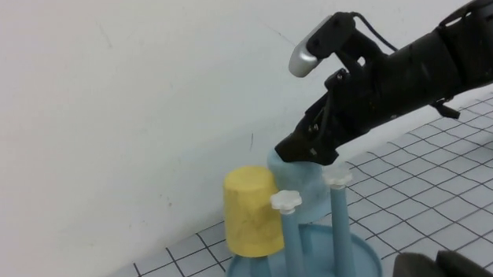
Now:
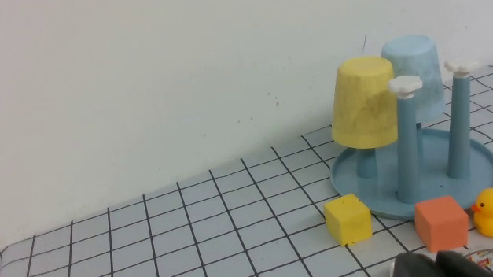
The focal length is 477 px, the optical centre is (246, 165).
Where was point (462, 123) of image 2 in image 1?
[343, 230]
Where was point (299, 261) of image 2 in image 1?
out of view
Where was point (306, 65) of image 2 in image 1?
[197, 166]
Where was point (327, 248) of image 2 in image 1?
out of view
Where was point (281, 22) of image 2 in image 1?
[168, 128]
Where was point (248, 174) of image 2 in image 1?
out of view
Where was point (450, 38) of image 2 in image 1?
hidden
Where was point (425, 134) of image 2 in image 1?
[313, 229]
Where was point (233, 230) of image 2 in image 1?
out of view
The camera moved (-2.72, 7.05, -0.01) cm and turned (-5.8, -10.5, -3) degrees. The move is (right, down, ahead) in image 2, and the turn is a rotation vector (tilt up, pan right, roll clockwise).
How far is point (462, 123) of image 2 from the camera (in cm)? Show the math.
Same point in image 1: (343, 230)
Lens distortion: small
Corrected for the turn = (343, 230) rotated by (5.8, 10.5, 3) degrees = (435, 191)
Parallax in y = 191 − 123 = 68 px
Pixels from centre = 191 − 165 = 26 px
Depth = (focal length × move down − pixels from centre × move ahead) ÷ parallax = (477 × 7.05 − 26 × (-0.01)) ÷ 68 = (3362.85 − (-0.26)) ÷ 68 = 3363.11 ÷ 68 = 49.5 cm
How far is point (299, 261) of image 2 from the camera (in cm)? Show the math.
Same point in image 1: out of view, so can't triangulate
Depth by eye ≈ 47.9 cm
